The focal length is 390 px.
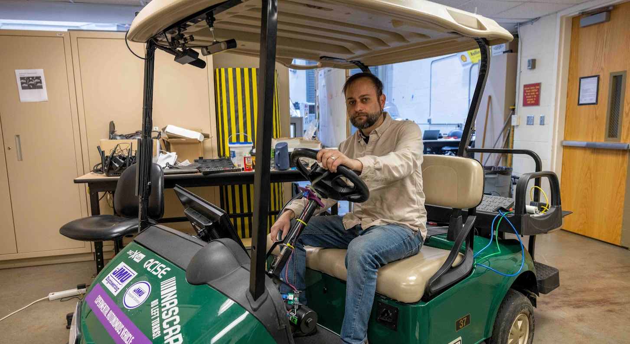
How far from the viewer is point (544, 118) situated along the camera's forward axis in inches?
202

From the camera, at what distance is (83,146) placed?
4117 millimetres

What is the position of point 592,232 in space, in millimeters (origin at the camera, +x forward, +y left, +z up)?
(4668, -3336, -730)

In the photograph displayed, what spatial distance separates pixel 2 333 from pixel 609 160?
5.95 m

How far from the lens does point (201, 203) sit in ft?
5.40

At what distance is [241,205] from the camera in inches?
181

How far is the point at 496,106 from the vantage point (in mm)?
6262

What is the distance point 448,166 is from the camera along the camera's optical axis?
2.09 m

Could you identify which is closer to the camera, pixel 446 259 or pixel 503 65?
pixel 446 259

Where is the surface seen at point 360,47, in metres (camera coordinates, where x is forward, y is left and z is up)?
(2.16, -0.26, 0.70)

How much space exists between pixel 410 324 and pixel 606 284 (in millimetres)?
2773

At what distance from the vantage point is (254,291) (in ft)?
3.85

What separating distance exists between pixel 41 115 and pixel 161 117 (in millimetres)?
1161

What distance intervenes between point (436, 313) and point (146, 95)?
1671 mm

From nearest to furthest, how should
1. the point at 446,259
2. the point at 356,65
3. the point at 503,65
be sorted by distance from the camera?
the point at 446,259 → the point at 356,65 → the point at 503,65

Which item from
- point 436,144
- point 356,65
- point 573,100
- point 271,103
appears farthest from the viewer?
point 436,144

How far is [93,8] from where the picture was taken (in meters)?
5.24

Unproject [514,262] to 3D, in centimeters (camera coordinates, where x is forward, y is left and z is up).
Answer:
(213, -109, -50)

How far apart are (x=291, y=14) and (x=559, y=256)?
3999 millimetres

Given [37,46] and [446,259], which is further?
[37,46]

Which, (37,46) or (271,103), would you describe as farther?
(37,46)

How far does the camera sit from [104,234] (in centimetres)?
267

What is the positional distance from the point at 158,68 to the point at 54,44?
1004mm
